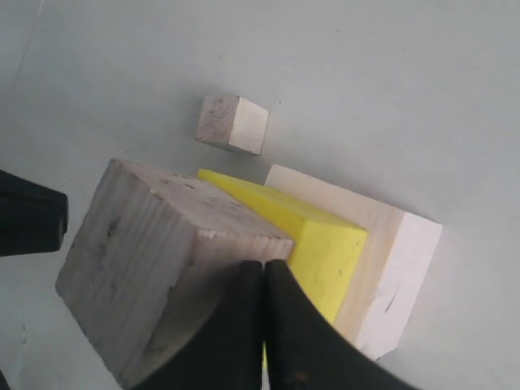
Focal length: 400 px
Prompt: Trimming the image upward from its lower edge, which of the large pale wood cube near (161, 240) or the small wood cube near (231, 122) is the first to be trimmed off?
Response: the large pale wood cube

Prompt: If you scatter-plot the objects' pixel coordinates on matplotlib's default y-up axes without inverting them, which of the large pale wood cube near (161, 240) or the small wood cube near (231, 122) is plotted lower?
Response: the small wood cube

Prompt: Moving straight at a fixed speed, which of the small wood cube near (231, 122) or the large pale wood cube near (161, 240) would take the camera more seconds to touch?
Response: the small wood cube

